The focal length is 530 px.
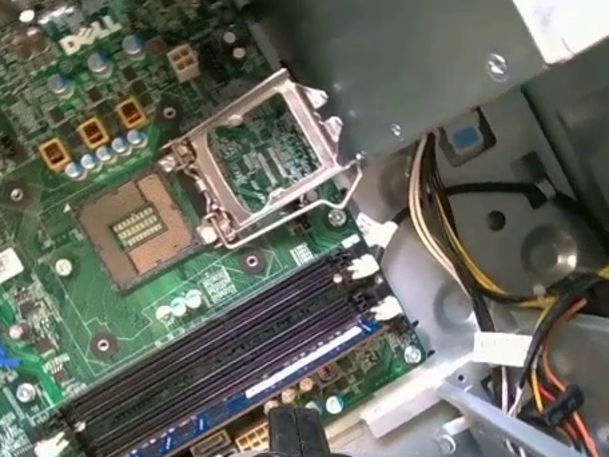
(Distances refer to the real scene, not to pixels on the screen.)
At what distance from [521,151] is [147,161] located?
0.18 metres

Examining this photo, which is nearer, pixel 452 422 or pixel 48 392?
pixel 48 392

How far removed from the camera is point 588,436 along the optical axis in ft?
0.78

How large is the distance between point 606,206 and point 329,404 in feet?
0.52

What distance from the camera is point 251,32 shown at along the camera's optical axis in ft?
0.81

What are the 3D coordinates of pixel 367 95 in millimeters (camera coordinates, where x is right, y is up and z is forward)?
(21, 45, 184)

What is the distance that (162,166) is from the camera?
22.7cm

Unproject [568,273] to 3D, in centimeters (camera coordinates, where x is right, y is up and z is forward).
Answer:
(13.0, -2.3, 27.2)

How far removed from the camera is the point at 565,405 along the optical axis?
231 mm

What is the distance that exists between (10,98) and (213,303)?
0.408 feet

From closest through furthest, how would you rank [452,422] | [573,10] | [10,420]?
[573,10]
[10,420]
[452,422]

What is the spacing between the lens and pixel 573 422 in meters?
0.24

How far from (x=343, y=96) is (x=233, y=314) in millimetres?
100

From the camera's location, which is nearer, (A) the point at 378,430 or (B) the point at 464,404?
(B) the point at 464,404

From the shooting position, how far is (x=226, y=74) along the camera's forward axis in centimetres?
23.4

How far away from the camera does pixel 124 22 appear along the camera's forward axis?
0.749 feet

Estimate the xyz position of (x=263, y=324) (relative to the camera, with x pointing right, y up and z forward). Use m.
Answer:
(-0.018, -0.042, 0.228)

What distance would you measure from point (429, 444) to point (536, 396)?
6.0 centimetres

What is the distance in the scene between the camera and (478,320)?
249mm

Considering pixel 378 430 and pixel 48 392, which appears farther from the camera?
pixel 378 430

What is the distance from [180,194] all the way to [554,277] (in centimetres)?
18.7

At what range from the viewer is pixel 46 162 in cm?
21.9

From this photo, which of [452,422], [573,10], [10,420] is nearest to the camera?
[573,10]
